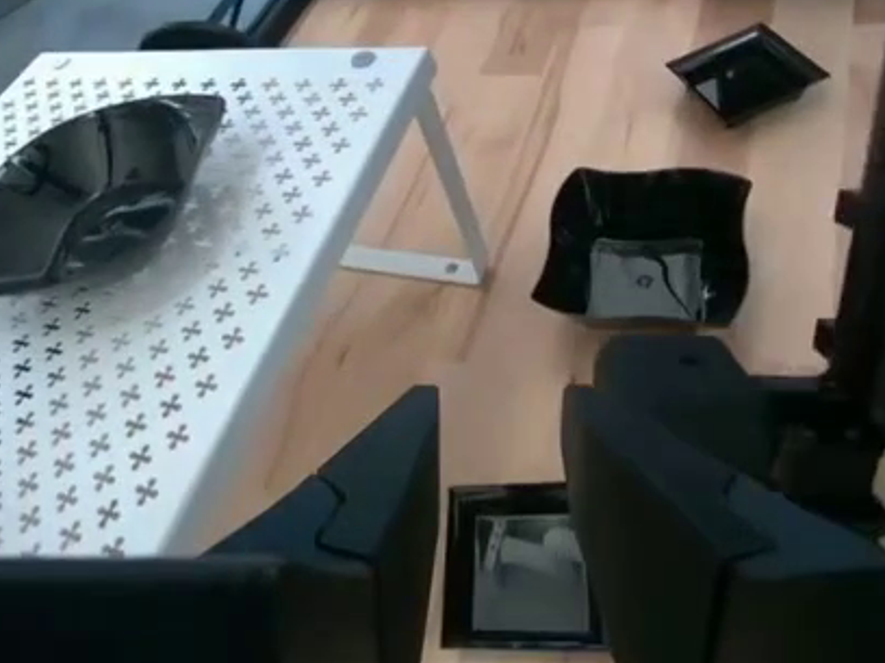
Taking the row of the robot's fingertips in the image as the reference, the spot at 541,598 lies below it.
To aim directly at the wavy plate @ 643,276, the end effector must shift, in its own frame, down.
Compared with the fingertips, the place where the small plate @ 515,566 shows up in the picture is lower.
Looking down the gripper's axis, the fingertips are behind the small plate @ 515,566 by 0.128 m.
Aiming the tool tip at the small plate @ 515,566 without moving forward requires 0.019 m right and 0.139 m down.
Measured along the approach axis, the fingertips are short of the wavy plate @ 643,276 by 0.230 m.
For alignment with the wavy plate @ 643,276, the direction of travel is right.
